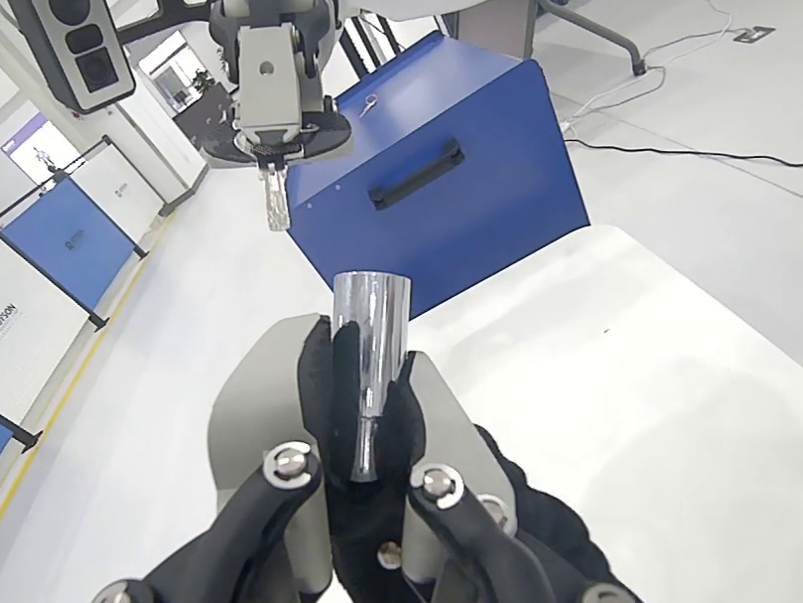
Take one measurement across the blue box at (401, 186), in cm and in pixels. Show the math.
Physical size ~ 40.0 cm
Endpoints: (297, 243), (551, 106)
Size in pixels = sqrt((551 - 297)**2 + (243 - 106)**2) = 289 px
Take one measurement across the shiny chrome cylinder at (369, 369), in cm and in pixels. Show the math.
Physical size ~ 5.1 cm
Endpoints: (366, 481), (372, 273)
Size in pixels = sqrt((372 - 366)**2 + (481 - 273)**2) = 208 px
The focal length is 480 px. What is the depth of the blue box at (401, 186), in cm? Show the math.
Depth = focal length * physical size / size in pixels = 480 * 40.0 / 289 = 66.4 cm
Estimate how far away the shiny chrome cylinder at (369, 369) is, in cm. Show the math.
Depth = focal length * physical size / size in pixels = 480 * 5.1 / 208 = 11.8 cm
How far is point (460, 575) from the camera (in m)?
0.078
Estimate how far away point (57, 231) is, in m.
4.207
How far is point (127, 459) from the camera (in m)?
2.243
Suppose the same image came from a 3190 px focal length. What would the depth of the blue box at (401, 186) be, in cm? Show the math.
Depth = focal length * physical size / size in pixels = 3190 * 40.0 / 289 = 441.5 cm
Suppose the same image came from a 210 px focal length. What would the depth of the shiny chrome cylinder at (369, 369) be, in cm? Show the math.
Depth = focal length * physical size / size in pixels = 210 * 5.1 / 208 = 5.1 cm
